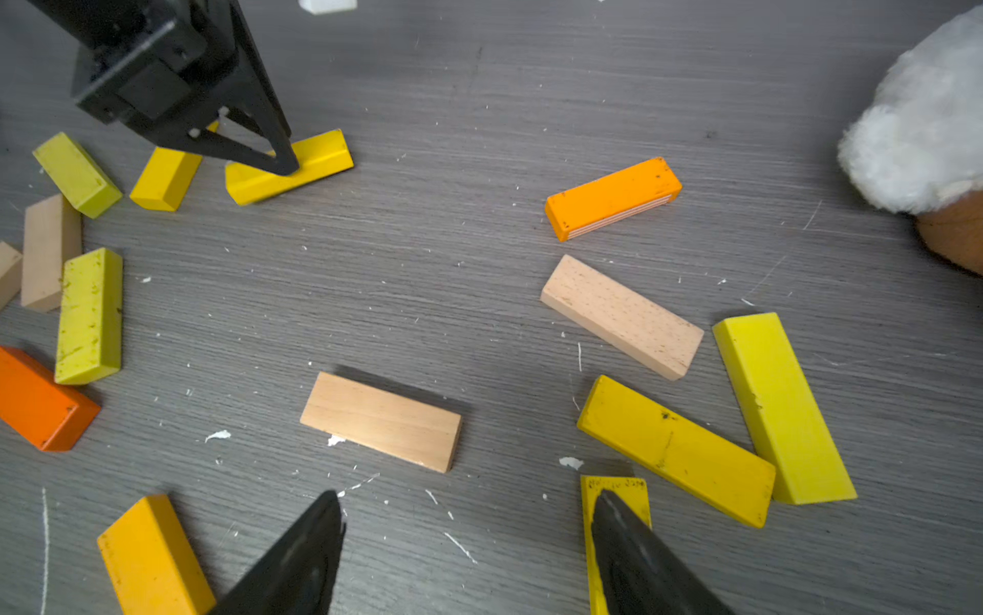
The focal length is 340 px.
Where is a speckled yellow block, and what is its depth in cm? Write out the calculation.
Position in the image: (90, 329)
Opposite edges: (87, 383), (93, 251)
Size in pixels = √((93 - 87)² + (383 - 251)²) = 132 px
True size ≈ 9.3 cm
Depth = focal length · true size / size in pixels = 340 · 9.3 / 132 = 24.0 cm
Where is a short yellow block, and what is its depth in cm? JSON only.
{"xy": [148, 556], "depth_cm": 18.0}
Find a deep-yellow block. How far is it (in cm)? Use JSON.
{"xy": [786, 426], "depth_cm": 17.2}
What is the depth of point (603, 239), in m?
0.236
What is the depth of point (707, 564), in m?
0.167
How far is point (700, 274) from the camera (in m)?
0.220
